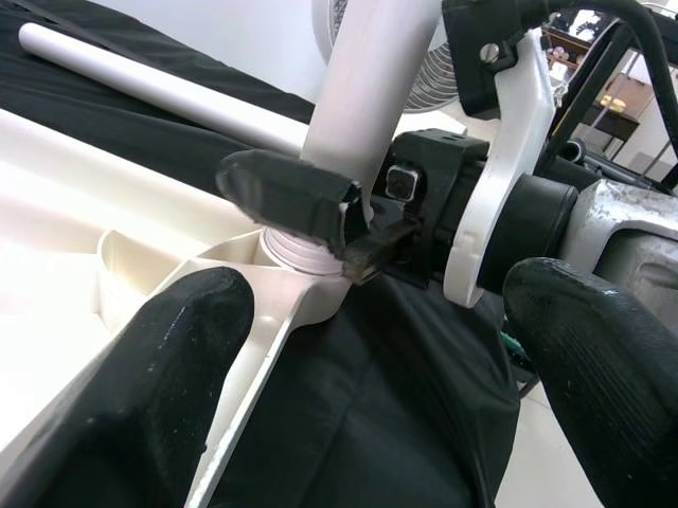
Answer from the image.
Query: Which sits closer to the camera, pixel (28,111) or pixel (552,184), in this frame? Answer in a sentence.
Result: It looks like pixel (552,184) is nearer.
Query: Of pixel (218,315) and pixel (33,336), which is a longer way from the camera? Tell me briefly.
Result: Farther: pixel (33,336)
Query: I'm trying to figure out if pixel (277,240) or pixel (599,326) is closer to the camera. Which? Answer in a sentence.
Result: Pixel (599,326) sits closer.
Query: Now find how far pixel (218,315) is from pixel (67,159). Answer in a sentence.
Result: The distance is about 20.1 centimetres.
